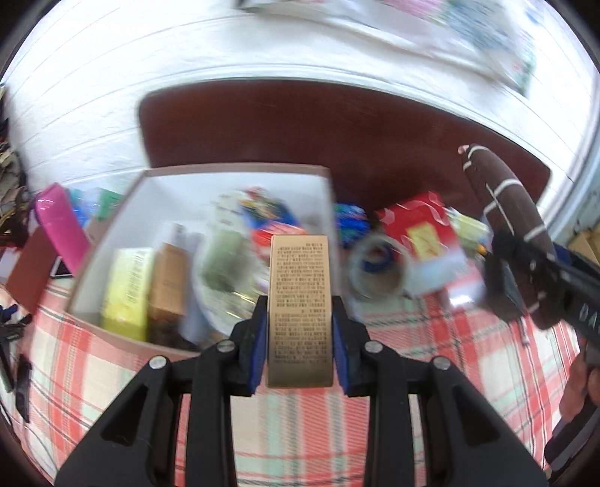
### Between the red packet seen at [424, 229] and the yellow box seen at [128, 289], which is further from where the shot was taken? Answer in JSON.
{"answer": "red packet"}

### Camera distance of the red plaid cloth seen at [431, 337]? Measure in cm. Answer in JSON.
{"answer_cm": 28.2}

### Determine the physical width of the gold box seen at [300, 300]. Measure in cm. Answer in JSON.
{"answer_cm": 3.0}

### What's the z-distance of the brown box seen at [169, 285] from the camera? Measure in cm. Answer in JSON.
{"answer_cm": 19.2}

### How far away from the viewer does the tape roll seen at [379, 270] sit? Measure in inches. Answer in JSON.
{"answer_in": 12.6}

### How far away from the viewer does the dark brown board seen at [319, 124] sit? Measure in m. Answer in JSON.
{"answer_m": 0.287}

